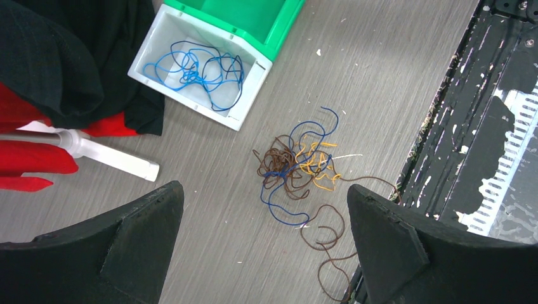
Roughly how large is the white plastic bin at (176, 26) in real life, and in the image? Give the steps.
True size ~ 18.5 cm
Edge pixels: (145, 38), (257, 94)
Size in pixels = sqrt((257 - 145)**2 + (94 - 38)**2) = 125 px
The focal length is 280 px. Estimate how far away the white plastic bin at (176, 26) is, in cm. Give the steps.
Distance from the camera = focal length * true size / size in pixels = 280 * 18.5 / 125 = 41.4 cm
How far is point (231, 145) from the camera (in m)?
0.460
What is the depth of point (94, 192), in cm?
49.7
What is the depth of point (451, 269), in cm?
6.3
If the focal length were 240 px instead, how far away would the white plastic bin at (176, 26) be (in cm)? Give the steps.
Distance from the camera = focal length * true size / size in pixels = 240 * 18.5 / 125 = 35.5 cm
